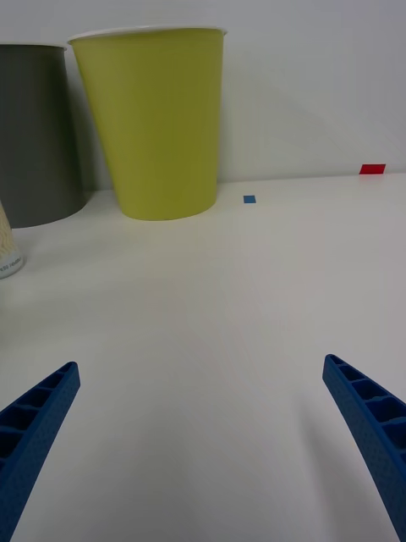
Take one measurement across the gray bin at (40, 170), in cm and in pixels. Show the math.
Physical size ≈ 22.9 cm
Opposite edges: (21, 44), (45, 222)
Size in pixels = sqrt((45 - 21)^2 + (222 - 44)^2) = 180 px
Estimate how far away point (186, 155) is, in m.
0.44
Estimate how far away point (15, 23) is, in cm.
49.7
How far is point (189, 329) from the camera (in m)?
0.28
